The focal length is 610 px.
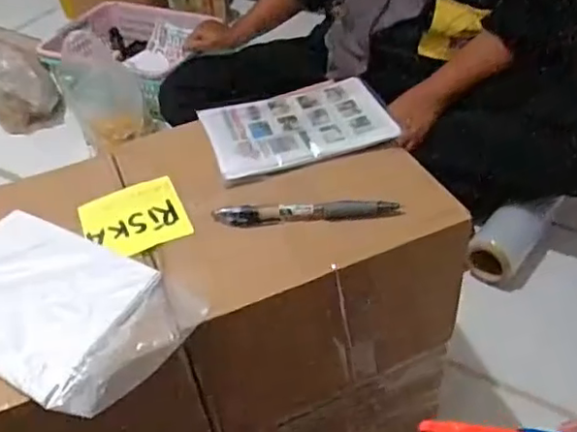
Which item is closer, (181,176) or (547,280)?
(181,176)

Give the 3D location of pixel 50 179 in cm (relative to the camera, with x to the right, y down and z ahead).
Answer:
(-20.2, -3.1, 52.5)

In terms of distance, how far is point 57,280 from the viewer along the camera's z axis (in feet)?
1.392

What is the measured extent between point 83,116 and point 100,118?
3.1 centimetres

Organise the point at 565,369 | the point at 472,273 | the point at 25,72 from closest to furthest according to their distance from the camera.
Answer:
the point at 565,369
the point at 472,273
the point at 25,72

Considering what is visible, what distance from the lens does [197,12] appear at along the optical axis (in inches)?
54.37

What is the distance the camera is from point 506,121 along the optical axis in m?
0.876

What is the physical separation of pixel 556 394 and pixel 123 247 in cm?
58.2

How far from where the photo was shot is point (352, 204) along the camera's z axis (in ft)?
1.469

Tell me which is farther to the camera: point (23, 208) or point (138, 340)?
point (23, 208)

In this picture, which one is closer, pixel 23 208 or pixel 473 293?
pixel 23 208

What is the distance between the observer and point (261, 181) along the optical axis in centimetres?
47.9

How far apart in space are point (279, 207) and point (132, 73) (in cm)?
69.7

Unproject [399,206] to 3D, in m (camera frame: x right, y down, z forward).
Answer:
(0.081, -0.007, 0.445)

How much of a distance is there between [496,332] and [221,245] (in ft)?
1.686

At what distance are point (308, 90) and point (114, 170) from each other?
0.644 feet

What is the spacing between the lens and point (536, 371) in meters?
0.772

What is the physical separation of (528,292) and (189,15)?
92.7cm

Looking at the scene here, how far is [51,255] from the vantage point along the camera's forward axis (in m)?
0.446

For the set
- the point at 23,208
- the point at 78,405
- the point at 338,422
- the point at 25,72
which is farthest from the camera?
the point at 25,72

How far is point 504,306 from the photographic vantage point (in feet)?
2.671

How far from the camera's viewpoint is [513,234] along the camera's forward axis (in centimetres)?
81.2

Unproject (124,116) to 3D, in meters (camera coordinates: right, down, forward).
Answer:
(-0.287, -0.175, 1.077)
